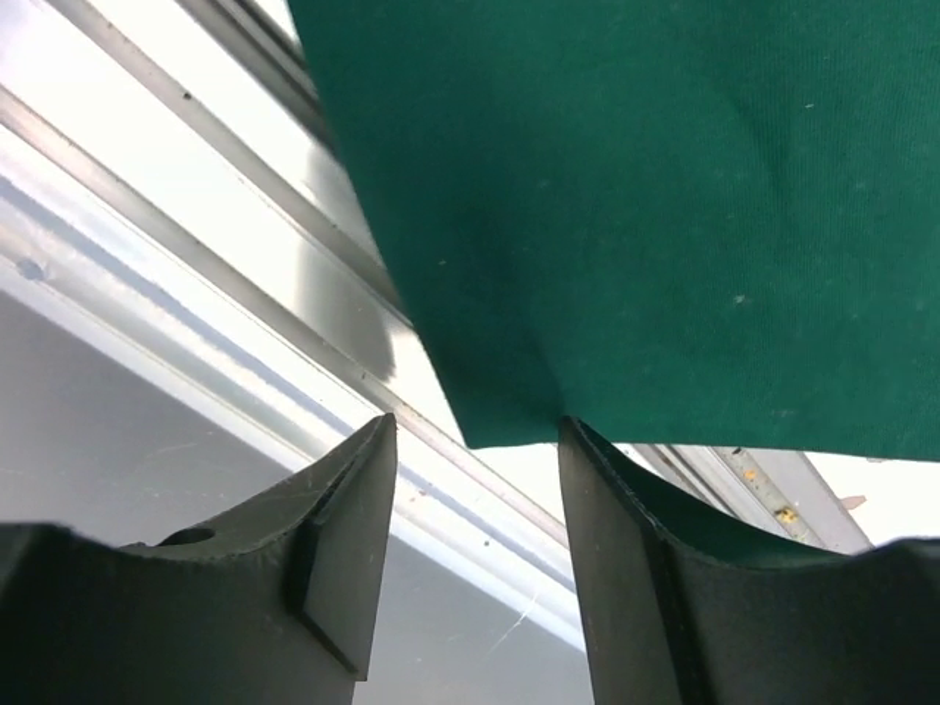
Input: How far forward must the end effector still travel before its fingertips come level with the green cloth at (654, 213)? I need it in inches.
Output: approximately 1.0 in
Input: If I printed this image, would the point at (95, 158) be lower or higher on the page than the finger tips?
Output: higher
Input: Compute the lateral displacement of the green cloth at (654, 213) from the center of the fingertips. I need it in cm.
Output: right 4.0 cm
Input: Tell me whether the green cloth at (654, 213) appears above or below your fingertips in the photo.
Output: above
